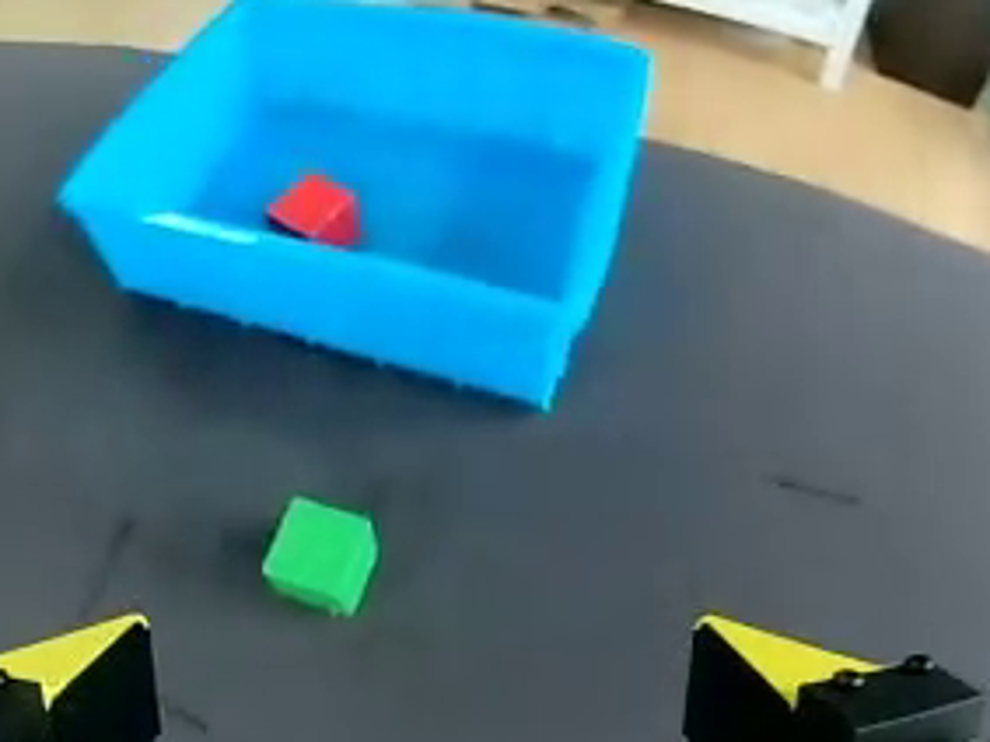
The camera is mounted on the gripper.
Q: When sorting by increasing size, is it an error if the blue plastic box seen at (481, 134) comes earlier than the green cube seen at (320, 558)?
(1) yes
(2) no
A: (1) yes
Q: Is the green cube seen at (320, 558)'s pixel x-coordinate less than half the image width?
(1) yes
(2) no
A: (1) yes
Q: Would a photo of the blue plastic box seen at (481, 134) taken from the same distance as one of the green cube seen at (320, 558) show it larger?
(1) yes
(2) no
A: (1) yes
